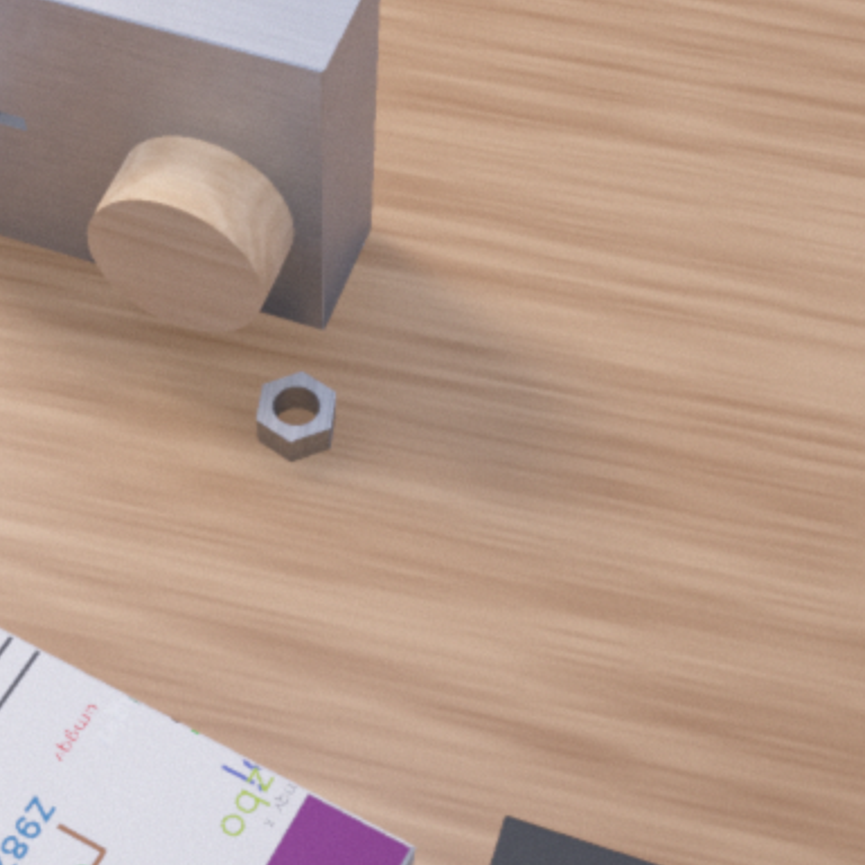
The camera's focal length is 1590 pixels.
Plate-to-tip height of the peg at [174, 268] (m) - 0.022 m
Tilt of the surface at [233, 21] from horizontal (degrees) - 0 deg
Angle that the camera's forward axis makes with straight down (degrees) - 34 deg
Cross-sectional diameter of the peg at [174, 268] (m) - 0.047 m
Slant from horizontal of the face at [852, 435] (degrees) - 0 deg
